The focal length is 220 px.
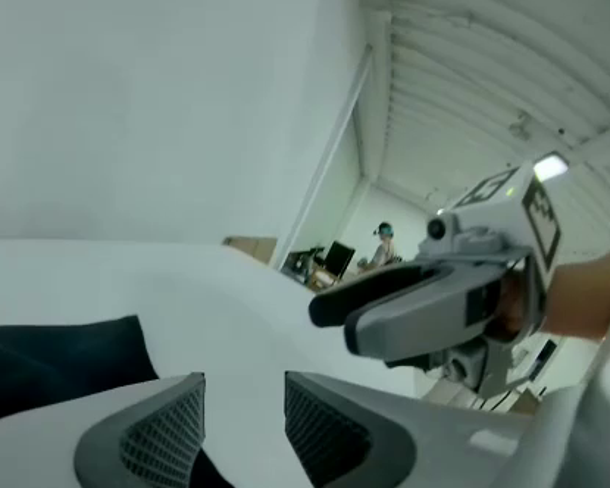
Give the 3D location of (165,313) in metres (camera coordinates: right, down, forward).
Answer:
(-0.183, 0.093, 0.247)

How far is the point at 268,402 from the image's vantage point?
20.2 centimetres

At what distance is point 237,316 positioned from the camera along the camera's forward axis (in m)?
0.329

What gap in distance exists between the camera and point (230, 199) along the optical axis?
856mm

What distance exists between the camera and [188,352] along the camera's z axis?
0.209 metres

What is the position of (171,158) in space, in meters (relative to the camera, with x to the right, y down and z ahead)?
(-0.348, -0.244, 0.514)

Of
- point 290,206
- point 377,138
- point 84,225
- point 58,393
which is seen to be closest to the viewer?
point 58,393

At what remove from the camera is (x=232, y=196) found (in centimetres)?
86.7

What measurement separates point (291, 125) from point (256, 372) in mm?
1120

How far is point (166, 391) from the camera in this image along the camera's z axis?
0.062 metres

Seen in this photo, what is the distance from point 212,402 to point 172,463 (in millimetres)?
136

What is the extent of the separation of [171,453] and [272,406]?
0.173 meters

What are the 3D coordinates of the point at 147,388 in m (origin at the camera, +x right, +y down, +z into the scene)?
(-0.057, 0.055, 0.059)

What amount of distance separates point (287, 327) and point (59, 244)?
43.7 cm

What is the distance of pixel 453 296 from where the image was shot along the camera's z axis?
0.315 ft

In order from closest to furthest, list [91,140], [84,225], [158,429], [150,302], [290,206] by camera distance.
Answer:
[158,429] < [150,302] < [91,140] < [84,225] < [290,206]

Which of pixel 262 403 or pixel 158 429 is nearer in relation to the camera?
pixel 158 429

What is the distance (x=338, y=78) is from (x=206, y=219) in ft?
4.305

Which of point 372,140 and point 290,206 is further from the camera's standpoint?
point 372,140

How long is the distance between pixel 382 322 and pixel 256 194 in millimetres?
1028

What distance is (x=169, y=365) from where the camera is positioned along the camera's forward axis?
17.9 centimetres

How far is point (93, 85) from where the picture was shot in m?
0.253

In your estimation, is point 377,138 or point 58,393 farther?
point 377,138
